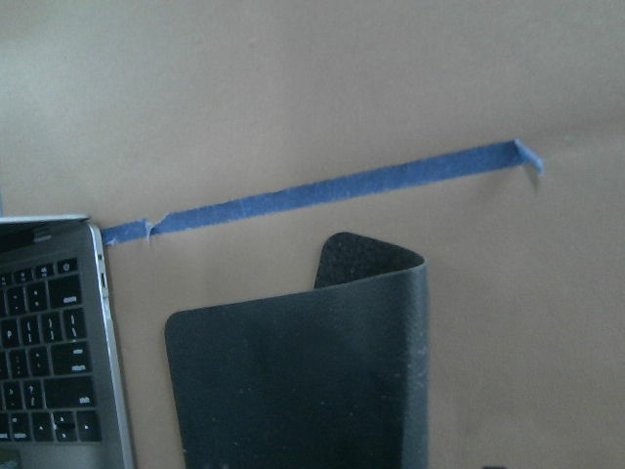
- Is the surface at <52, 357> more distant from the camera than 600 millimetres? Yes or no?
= no
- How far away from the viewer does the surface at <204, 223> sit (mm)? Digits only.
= 224
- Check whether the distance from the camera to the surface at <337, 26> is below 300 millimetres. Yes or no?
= yes
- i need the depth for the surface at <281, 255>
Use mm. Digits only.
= 207
